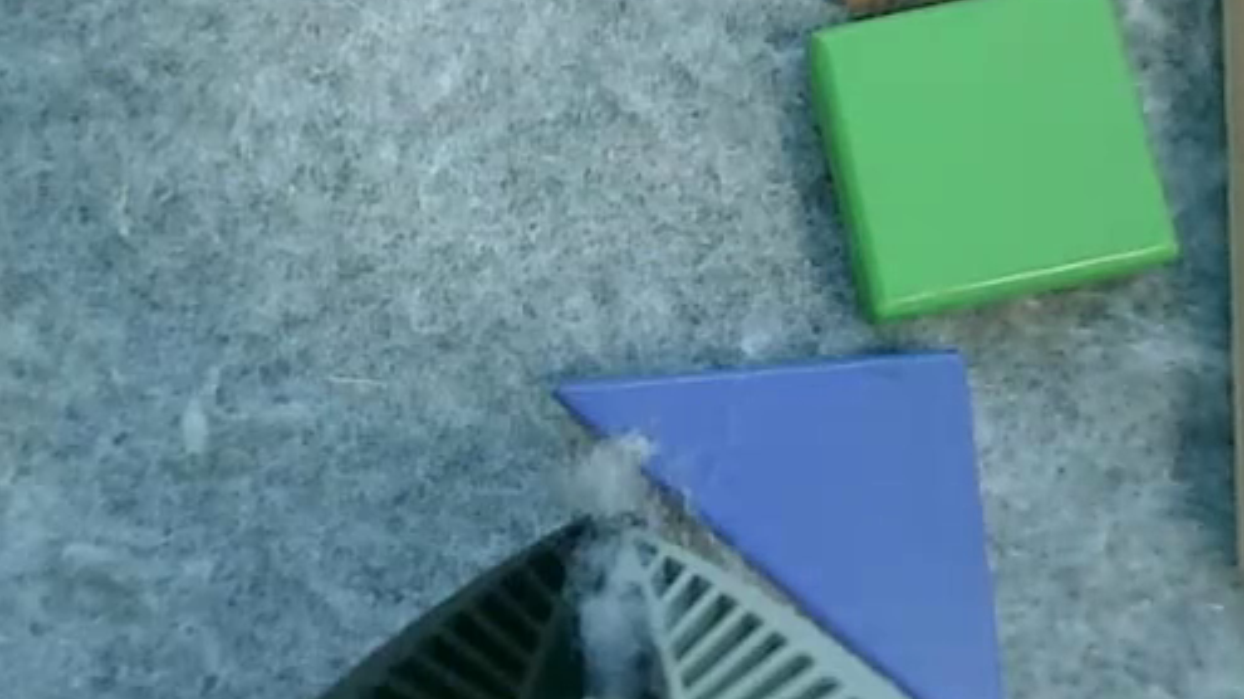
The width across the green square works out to four centimetres.
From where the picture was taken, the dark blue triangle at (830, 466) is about thirteen centimetres away.
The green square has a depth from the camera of thirteen centimetres.
